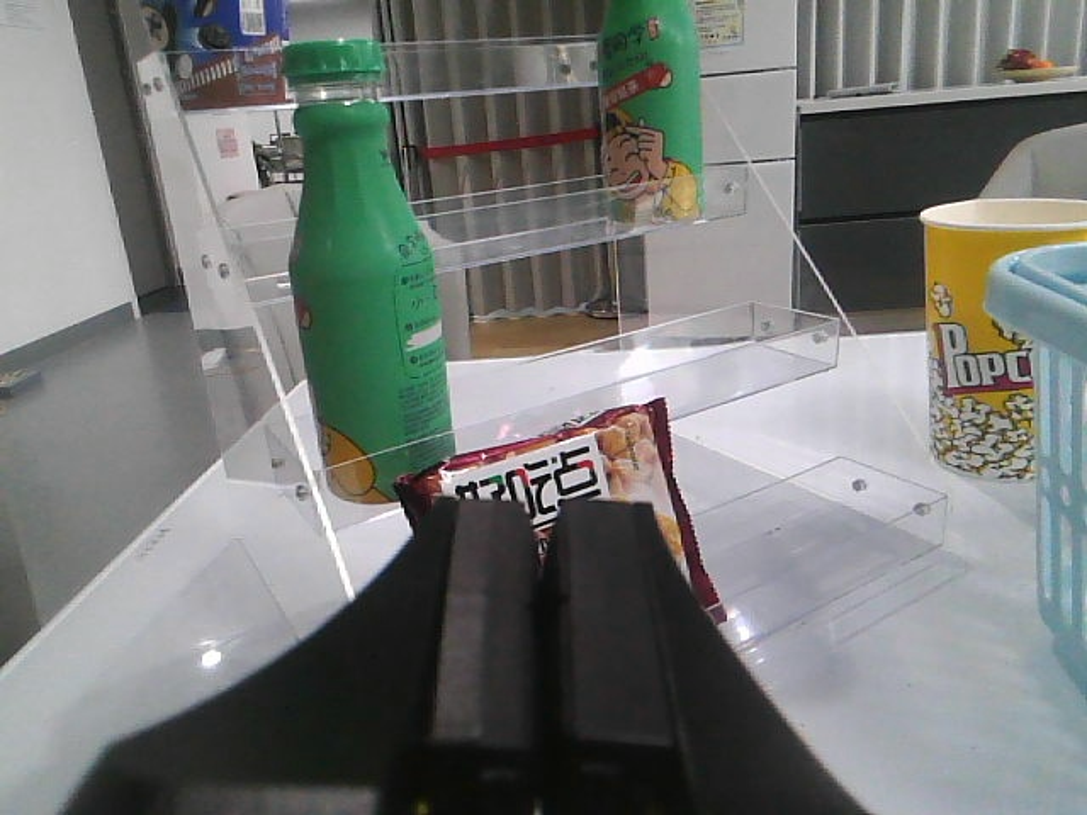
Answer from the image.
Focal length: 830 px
| the maroon-edged cracker packet at (x=586, y=477) observed depth | 38.8 centimeters. |
| object length the green bottle at (x=360, y=289) | 19.9 centimeters. |
| gripper opening for the green bottle at (x=360, y=289) | 6.4 centimeters. |
